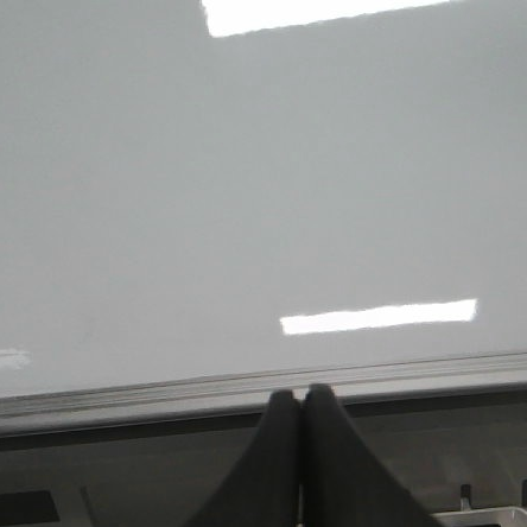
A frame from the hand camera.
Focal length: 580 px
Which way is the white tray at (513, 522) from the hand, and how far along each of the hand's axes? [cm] right 14, down 22, forward 20
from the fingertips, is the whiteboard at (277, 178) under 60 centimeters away Yes.
